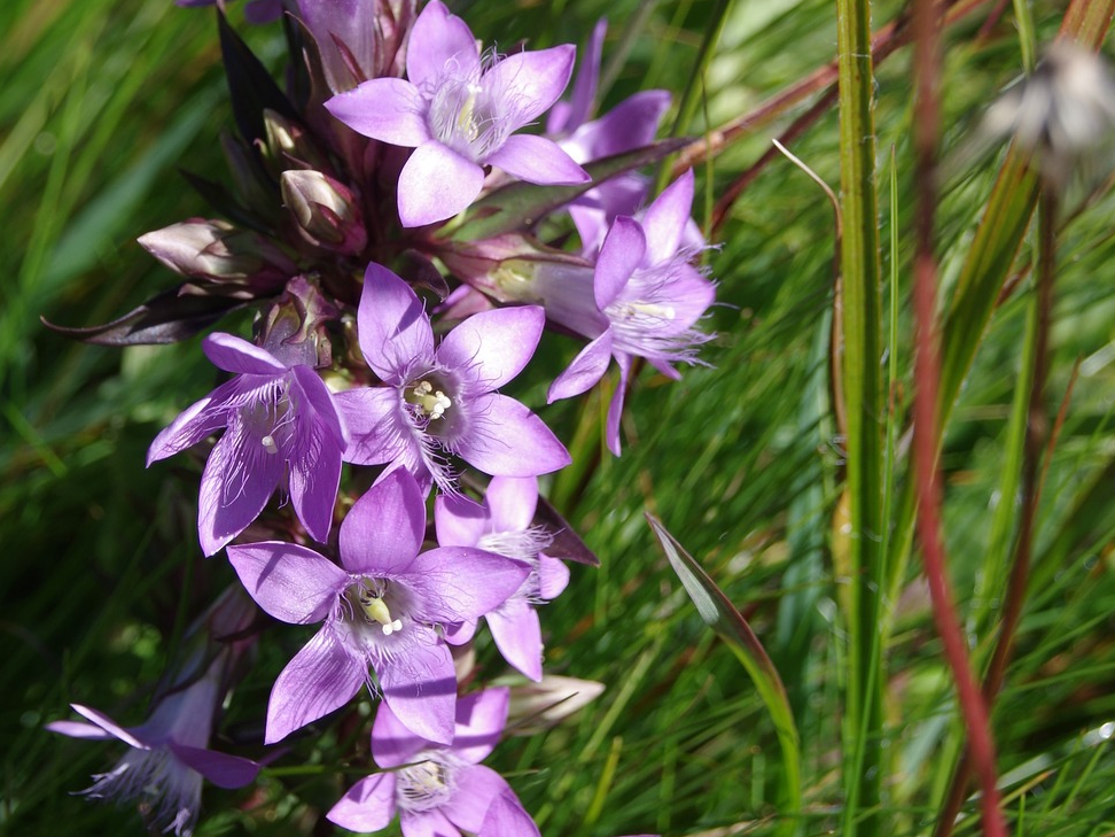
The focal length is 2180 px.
Width-wise, the purple gentian flower at column 373, row 611 comes in at 22 millimeters.
The distance between the lens and the narrow green leaf at column 746, row 655 is 197 millimeters.
